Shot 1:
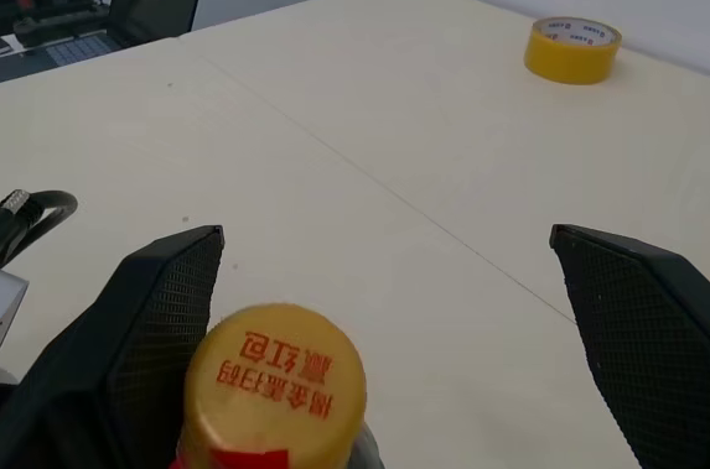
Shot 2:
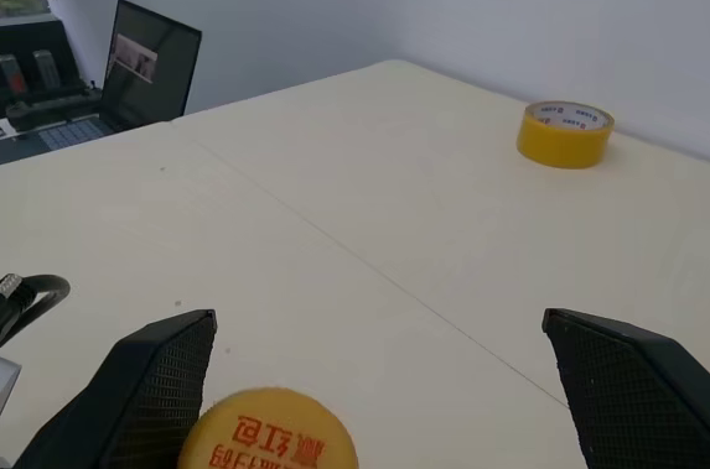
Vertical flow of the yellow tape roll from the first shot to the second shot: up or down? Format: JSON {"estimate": "down"}
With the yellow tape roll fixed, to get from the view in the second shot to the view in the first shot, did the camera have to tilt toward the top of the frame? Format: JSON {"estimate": "no"}
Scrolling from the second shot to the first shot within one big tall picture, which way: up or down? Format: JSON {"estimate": "down"}
